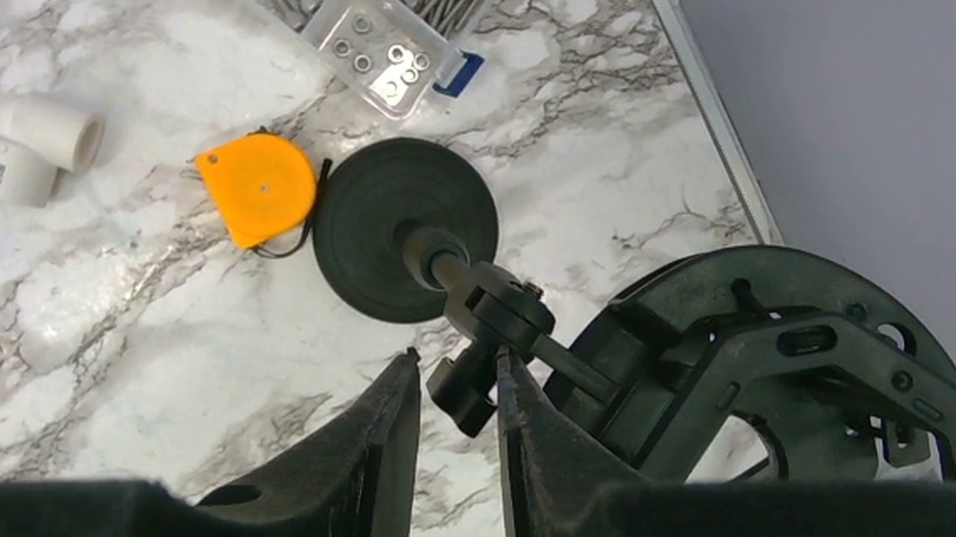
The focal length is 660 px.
Input: How far to the side of the end effector does the orange tape measure at <260, 189> lie? (Unit: metres)
Output: Left 0.116 m.
Input: Am I, at my fingertips, closer than 0.1 m to the white fitting at <37, 148>?
Output: No.
Input: With 0.33 m more along my pointing direction, would I still be short of the orange tape measure at <260, 189>?
Output: No.
